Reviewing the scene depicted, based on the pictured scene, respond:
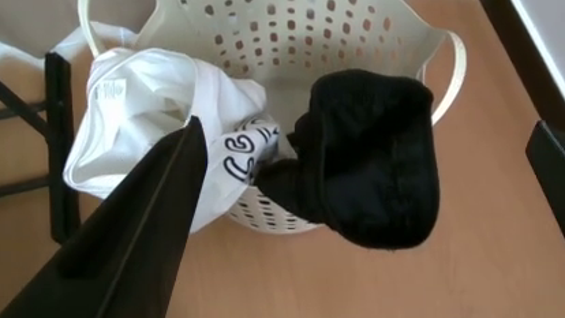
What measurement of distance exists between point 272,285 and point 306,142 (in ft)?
1.19

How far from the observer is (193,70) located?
20.93 inches

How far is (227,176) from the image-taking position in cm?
50.0

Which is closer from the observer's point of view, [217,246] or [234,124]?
[234,124]

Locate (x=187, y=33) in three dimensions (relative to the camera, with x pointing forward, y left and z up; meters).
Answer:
(0.711, 0.144, 0.195)

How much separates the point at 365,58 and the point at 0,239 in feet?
2.35

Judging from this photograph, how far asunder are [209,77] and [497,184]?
2.030 ft

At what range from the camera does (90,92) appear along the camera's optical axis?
0.52 meters

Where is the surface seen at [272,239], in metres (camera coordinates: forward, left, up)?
(0.815, 0.015, -0.147)

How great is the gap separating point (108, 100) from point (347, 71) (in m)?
0.28

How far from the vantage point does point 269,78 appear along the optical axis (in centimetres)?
90.3

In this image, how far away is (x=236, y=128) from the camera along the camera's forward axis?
55.0cm

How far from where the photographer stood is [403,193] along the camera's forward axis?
47.4cm

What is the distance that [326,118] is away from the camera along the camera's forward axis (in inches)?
20.68

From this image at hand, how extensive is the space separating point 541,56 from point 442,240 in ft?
1.42

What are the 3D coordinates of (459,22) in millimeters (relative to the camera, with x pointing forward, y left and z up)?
(1003, -418, 323)

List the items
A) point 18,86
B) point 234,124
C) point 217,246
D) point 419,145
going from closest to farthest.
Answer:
point 419,145 < point 234,124 < point 217,246 < point 18,86

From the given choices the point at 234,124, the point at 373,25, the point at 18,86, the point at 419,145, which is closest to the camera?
the point at 419,145

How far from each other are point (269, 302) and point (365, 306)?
16.6cm

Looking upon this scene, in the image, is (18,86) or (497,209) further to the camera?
(18,86)

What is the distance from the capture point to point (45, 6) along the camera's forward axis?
2.987 ft

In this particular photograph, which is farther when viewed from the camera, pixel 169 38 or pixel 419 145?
pixel 169 38

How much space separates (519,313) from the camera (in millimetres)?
744
